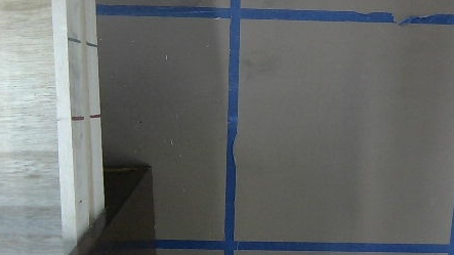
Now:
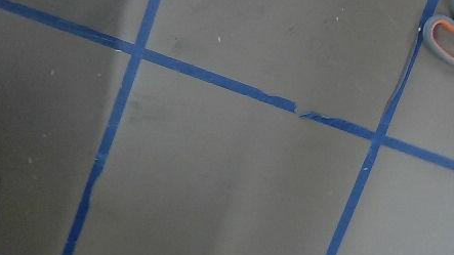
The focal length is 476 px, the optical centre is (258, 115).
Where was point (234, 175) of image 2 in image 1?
[355, 98]
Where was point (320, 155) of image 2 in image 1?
[429, 53]
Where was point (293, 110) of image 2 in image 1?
[392, 20]
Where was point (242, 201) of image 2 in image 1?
[369, 119]
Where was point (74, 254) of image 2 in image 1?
[235, 214]
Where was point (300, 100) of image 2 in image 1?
[396, 9]
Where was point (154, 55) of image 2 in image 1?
[250, 12]
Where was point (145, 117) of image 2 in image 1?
[259, 71]
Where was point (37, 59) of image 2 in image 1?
[150, 51]
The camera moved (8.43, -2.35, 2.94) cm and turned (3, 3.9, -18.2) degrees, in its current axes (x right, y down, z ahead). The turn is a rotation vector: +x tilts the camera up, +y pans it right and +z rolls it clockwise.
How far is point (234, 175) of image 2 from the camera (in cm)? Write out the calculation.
In image 1: (355, 98)
Lens distortion: small
With the camera's turn undone = (355, 98) rotated by (-3, -3.9, 18.2) degrees = (319, 148)
Shift in x = 319 - 234 = 85 px
Pixels from centre = 319 - 258 = 61 px
Depth = (focal length × move right - pixels from centre × move ahead) / shift = (476 × 8.43 - 61 × 2.94) / 85 = (4012.68 - 179.34) / 85 = 3833.34 / 85 = 45.1 cm
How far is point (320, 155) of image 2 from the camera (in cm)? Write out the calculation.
In image 1: (429, 53)
Lens distortion: small
With the camera's turn undone = (429, 53) rotated by (-3, -3.9, 18.2) degrees = (400, 129)
Shift in x = 400 - 320 = 80 px
Pixels from centre = 400 - 258 = 142 px
Depth = (focal length × move right - pixels from centre × move ahead) / shift = (476 × 8.43 - 142 × 2.94) / 80 = (4012.68 - 417.48) / 80 = 3595.2 / 80 = 44.9 cm
